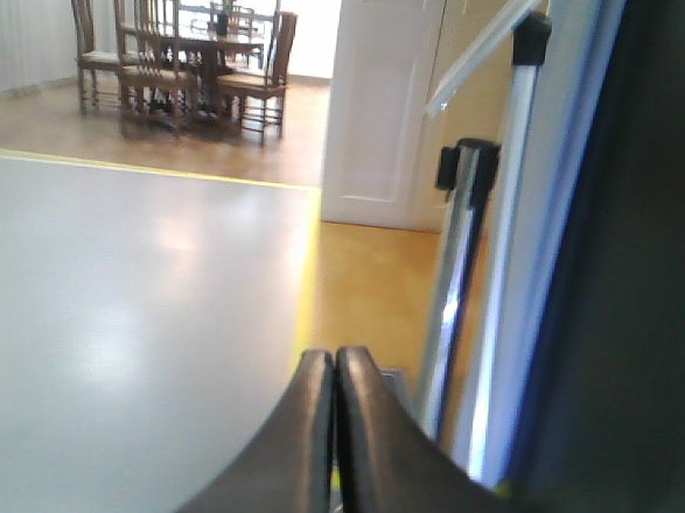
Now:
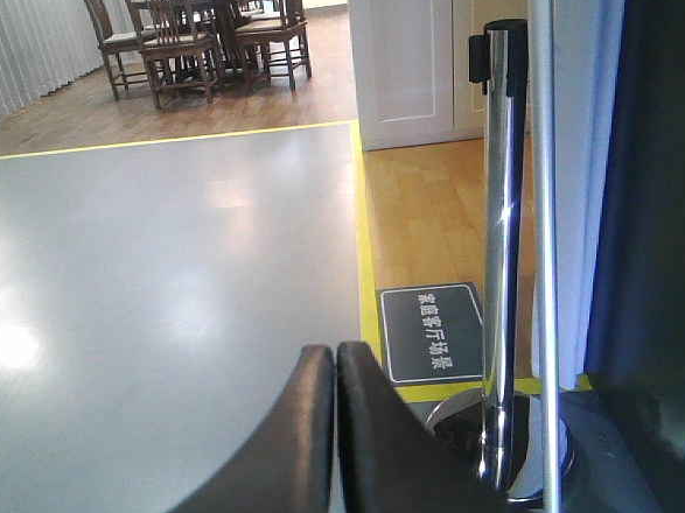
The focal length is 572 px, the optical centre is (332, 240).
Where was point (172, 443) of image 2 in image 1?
[62, 492]
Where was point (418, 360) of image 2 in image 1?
hidden
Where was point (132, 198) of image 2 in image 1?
[76, 219]
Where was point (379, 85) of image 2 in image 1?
[347, 161]
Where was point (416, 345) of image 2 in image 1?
hidden
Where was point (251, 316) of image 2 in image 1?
[175, 367]
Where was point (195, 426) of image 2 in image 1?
[91, 476]
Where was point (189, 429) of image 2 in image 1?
[84, 479]
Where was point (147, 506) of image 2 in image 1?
out of view
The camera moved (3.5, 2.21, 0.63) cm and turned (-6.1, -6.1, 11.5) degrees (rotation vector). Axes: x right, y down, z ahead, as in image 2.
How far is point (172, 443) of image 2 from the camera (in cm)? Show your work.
Match in image 1: (62, 492)
Lens distortion: small
Without the rotation = (62, 492) rotated by (6.1, 6.1, -11.5) degrees = (187, 453)
Parallax in x = 187 - 172 = 15 px
Pixels from centre = 187 - 332 = -145 px
Depth = (focal length · move right - pixels from centre · move ahead) / parallax = (572 · 3.5 - (-145) · 0.63) / 15 = (2002 - (-91.35)) / 15 = 2093.35 / 15 = 139.6 cm
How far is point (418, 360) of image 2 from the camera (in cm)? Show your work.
Match in image 1: hidden, so can't triangulate
Depth ≈ 148.0 cm
